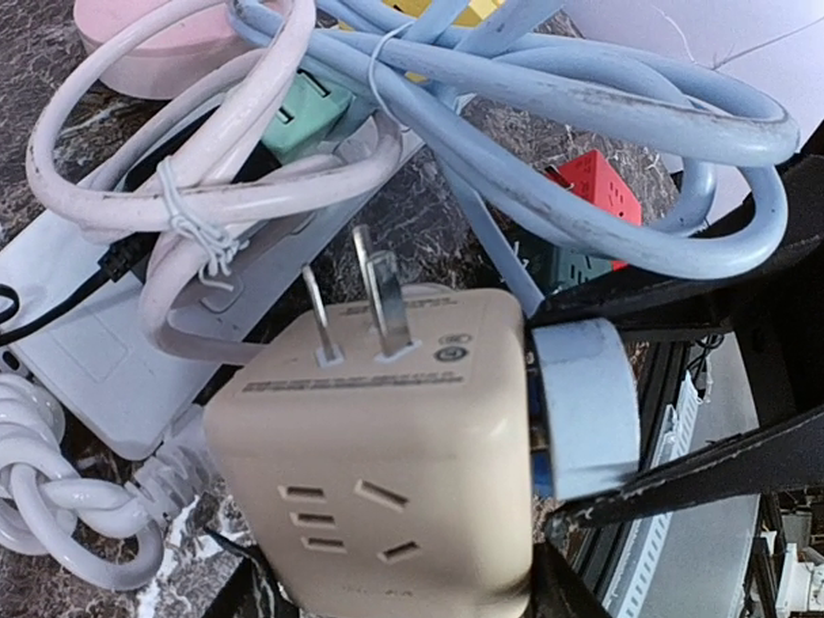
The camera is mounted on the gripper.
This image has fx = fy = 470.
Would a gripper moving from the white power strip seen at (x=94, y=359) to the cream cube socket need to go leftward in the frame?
no
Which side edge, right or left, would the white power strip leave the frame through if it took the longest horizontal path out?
right
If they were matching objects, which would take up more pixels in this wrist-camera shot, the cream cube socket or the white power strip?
the cream cube socket
